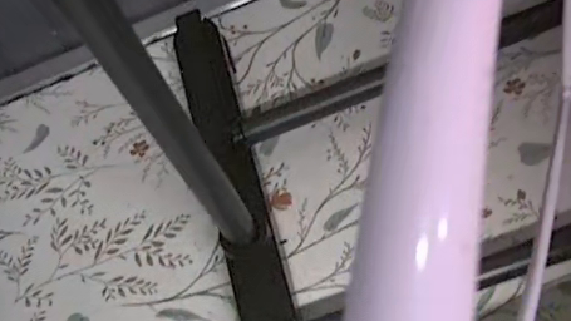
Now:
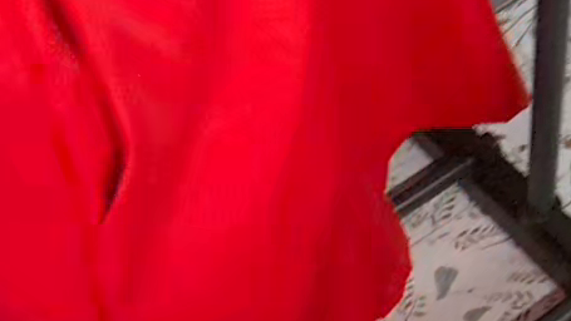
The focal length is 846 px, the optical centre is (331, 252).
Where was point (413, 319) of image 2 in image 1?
out of view
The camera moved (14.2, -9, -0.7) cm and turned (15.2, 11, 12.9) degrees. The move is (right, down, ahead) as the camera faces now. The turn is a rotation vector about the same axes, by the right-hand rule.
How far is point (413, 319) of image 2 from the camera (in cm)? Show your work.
Same point in image 1: out of view, so can't triangulate
Depth ≈ 65.6 cm
